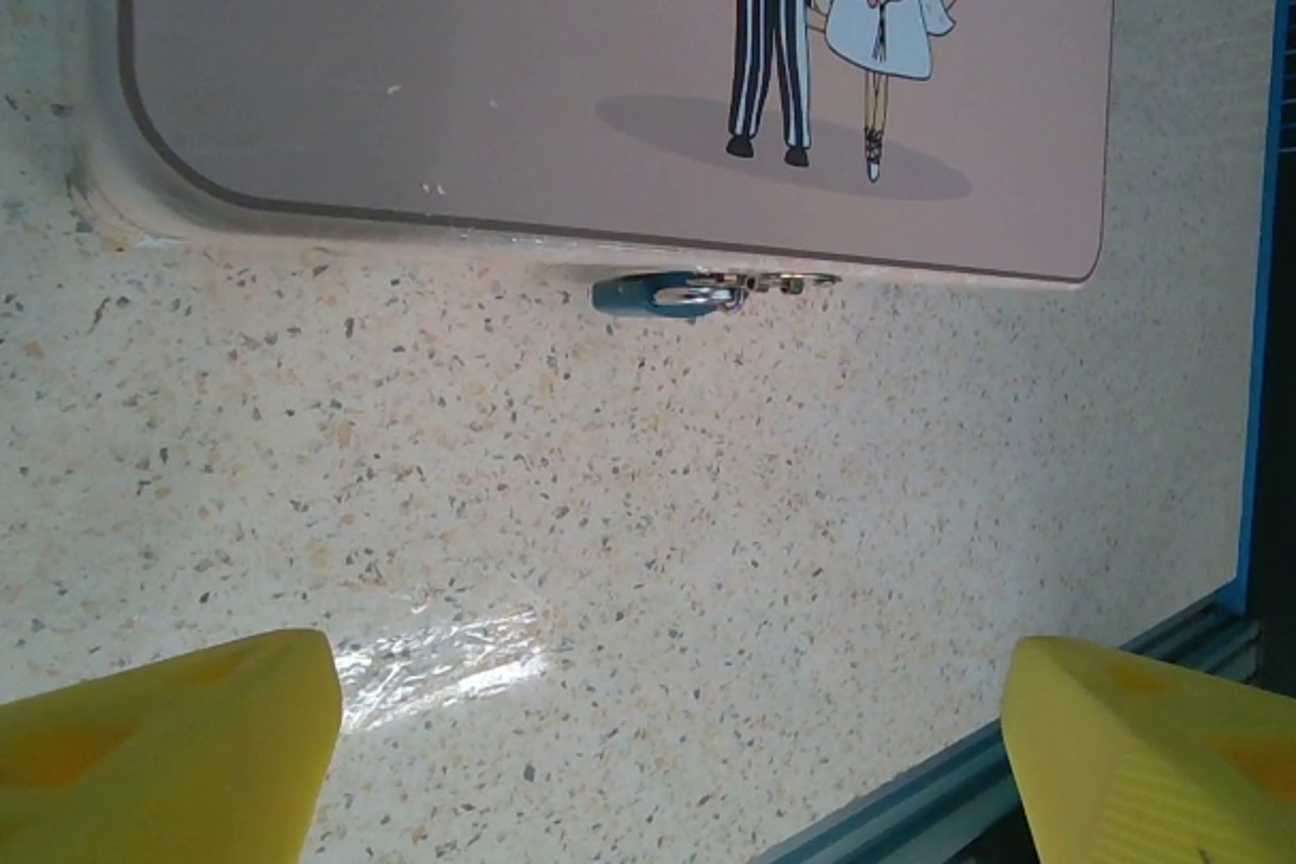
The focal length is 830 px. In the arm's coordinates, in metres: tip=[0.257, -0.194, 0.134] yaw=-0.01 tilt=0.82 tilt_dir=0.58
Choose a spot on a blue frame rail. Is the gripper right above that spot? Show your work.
Blue frame rail: pixel (981, 790)
Going straight down, the gripper lands at: (309, 497)
Error right in the image ≈ 0.302 m
Error up in the image ≈ -0.180 m
Image right, in the arm's axes = (cos(yaw), sin(yaw)) = (cos(-0.01), sin(-0.01)) = (1.000, -0.010)
Image up, in the arm's axes = (-sin(yaw), cos(yaw)) = (0.010, 1.000)
Move = error right × image right + error up × image up = 0.302 × (1.000, -0.010) + (-0.180) × (0.010, 1.000) = (0.300, -0.183) m
Goal = tip + move = (0.257, -0.194) + (0.300, -0.183) = (0.557, -0.377) m
Length of the move = √(0.300² + (-0.183)²) = 0.351 m
Lined up (within 0.02 m)? 0.351 ≥ 0.02, so no
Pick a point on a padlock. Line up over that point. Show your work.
Padlock: pixel (658, 295)
Going straight down, the gripper lands at: (309, 497)
Error right in the image ≈ 0.066 m
Error up in the image ≈ 0.046 m
Image right, in the arm's axes = (cos(yaw), sin(yaw)) = (cos(-0.01), sin(-0.01)) = (1.000, -0.010)
Image up, in the arm's axes = (-sin(yaw), cos(yaw)) = (0.010, 1.000)
Move = error right × image right + error up × image up = 0.066 × (1.000, -0.010) + 0.046 × (0.010, 1.000) = (0.066, 0.045) m
Goal = tip + move = (0.257, -0.194) + (0.066, 0.045) = (0.323, -0.149) m
Length of the move = √(0.066² + 0.045²) = 0.080 m
Already lined up (within 0.02 m)? 0.080 ≥ 0.02, so no
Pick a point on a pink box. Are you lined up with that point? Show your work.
Pink box: pixel (509, 52)
Going straight down, the gripper lands at: (309, 497)
Error right in the image ≈ 0.001 m
Error up in the image ≈ 0.078 m
Image right, in the arm's axes = (cos(yaw), sin(yaw)) = (cos(-0.01), sin(-0.01)) = (1.000, -0.010)
Image up, in the arm's axes = (-sin(yaw), cos(yaw)) = (0.010, 1.000)
Move = error right × image right + error up × image up = 0.001 × (1.000, -0.010) + 0.078 × (0.010, 1.000) = (0.002, 0.078) m
Goal = tip + move = (0.257, -0.194) + (0.002, 0.078) = (0.259, -0.116) m
Length of the move = √(0.002² + 0.078²) = 0.078 m
Lined up (within 0.02 m)? 0.078 ≥ 0.02, so no
